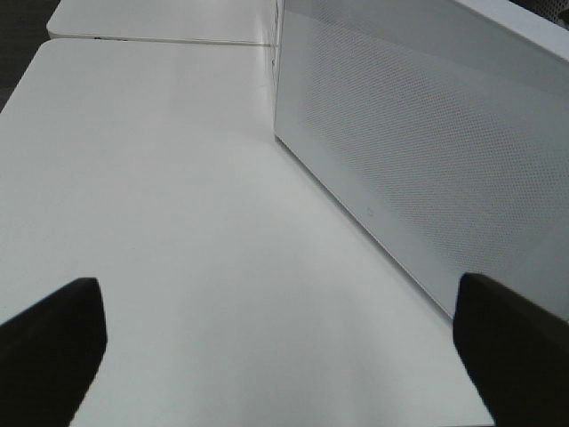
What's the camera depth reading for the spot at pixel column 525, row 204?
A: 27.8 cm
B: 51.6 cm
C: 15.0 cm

A

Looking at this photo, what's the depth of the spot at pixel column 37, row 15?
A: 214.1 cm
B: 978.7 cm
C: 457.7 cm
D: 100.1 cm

A

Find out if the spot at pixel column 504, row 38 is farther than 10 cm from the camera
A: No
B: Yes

B

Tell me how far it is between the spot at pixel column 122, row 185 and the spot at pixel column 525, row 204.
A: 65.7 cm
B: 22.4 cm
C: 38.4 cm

C

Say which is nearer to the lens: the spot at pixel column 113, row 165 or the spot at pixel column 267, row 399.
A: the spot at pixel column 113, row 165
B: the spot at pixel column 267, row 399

B

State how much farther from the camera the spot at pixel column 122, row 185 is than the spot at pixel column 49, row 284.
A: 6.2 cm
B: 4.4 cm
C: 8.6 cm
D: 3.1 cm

C

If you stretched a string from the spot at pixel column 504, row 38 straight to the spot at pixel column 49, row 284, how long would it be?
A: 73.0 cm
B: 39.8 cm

B

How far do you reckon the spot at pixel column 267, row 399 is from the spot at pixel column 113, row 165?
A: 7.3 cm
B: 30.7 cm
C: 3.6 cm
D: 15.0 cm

B

